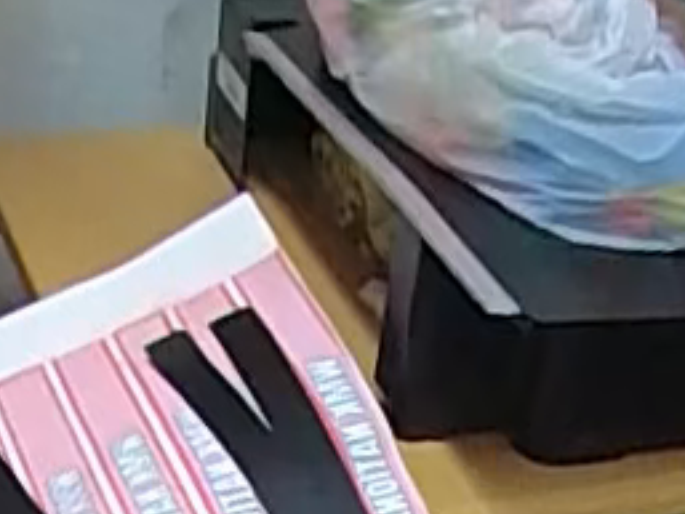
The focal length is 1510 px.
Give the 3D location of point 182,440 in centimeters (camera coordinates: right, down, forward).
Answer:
(-8.0, 9.2, 74.7)

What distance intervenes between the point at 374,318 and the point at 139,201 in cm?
40.1

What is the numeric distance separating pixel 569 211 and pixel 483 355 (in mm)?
106

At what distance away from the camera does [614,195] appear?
0.709 m

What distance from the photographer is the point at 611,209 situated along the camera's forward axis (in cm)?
70.6

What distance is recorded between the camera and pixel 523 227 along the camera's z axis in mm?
733

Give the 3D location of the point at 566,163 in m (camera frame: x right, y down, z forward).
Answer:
(0.103, -0.043, 0.721)

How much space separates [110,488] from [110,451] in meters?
0.034

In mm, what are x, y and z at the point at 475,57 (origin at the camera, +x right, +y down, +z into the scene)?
(66, -100, 779)

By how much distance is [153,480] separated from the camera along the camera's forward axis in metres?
0.714

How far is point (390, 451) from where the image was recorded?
752 mm

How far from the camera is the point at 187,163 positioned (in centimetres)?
119.3

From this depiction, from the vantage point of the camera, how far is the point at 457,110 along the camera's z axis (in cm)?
75.6

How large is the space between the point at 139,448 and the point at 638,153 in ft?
0.898

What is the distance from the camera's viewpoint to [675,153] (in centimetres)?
69.9

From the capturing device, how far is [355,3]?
89.5 cm
